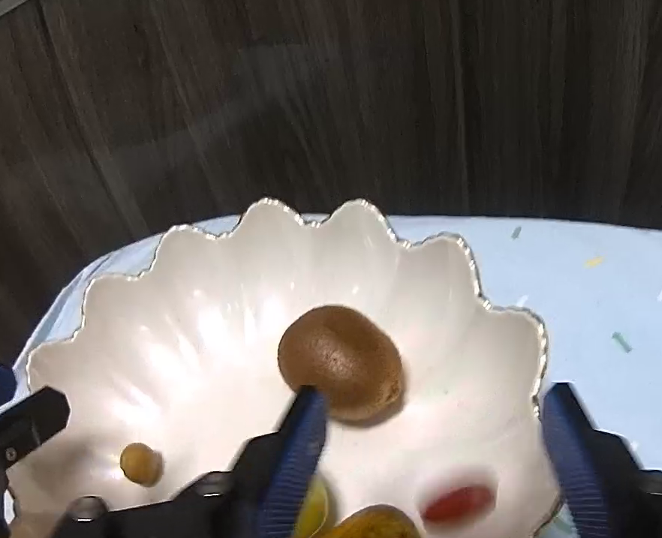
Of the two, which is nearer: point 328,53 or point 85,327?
point 85,327

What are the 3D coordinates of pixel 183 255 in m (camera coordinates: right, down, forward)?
(-0.095, -0.008, 0.285)

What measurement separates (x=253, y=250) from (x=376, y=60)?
0.32 metres

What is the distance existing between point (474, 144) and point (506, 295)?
14.11 inches

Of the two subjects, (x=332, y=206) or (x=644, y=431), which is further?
(x=332, y=206)

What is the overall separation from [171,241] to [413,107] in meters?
0.37

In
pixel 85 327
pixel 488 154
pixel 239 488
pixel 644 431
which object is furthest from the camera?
pixel 488 154

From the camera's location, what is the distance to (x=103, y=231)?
481mm

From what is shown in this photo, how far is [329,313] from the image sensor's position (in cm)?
22.3

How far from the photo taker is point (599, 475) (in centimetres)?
6.4

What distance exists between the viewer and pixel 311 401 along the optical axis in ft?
0.34

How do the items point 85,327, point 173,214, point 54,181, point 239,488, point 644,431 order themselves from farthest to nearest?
point 173,214, point 54,181, point 85,327, point 644,431, point 239,488

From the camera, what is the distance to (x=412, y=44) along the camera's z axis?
0.49 meters

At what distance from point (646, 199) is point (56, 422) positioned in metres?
0.44

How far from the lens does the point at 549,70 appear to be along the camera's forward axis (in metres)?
0.38

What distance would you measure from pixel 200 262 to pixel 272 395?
94 mm

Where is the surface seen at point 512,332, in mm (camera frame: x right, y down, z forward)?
(77, 28, 186)

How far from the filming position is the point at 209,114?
0.46 meters

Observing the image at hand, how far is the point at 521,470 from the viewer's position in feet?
0.51

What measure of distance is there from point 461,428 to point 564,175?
336 mm

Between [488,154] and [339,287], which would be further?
[488,154]

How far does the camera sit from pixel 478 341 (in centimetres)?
20.5

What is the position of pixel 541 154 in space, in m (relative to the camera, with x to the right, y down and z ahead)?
(0.223, -0.125, 0.451)
